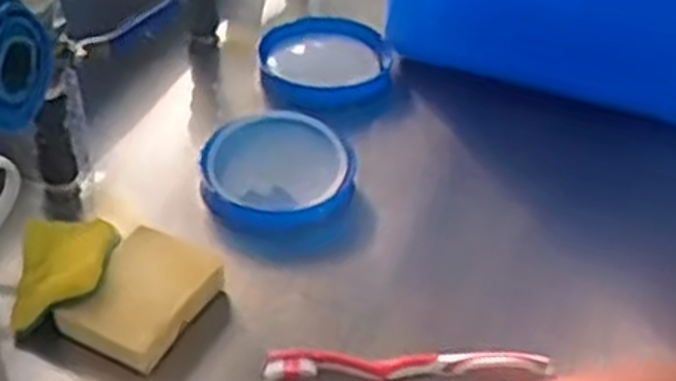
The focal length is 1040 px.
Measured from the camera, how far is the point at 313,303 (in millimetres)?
727

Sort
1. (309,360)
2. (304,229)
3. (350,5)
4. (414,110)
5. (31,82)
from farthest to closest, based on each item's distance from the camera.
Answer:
(350,5)
(414,110)
(304,229)
(309,360)
(31,82)

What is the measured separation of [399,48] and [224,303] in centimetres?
32.6

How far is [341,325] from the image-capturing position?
2.359ft

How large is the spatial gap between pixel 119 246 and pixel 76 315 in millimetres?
68

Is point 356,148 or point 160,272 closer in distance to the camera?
point 160,272

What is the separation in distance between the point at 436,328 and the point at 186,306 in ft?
0.571

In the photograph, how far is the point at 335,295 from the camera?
0.734 metres

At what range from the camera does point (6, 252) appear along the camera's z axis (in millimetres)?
794

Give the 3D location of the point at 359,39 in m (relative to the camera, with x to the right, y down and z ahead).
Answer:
(0.020, -0.141, 0.976)

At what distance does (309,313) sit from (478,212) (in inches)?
7.02

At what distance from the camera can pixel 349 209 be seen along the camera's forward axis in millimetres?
803

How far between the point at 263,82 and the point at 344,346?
294 mm

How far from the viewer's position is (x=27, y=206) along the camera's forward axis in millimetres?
816

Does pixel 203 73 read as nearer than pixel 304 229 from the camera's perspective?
No

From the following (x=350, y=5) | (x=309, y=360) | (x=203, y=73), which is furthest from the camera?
(x=350, y=5)

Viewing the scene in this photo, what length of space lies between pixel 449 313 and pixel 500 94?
27.9 cm

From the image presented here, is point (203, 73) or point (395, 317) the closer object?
point (395, 317)

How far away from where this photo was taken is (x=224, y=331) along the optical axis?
2.360 feet

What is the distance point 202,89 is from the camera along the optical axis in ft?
3.333

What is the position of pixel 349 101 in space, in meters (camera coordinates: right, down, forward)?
(0.010, -0.077, 0.901)

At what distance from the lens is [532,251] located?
808mm

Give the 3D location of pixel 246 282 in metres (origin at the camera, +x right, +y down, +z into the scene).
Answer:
(-0.065, 0.066, 0.741)
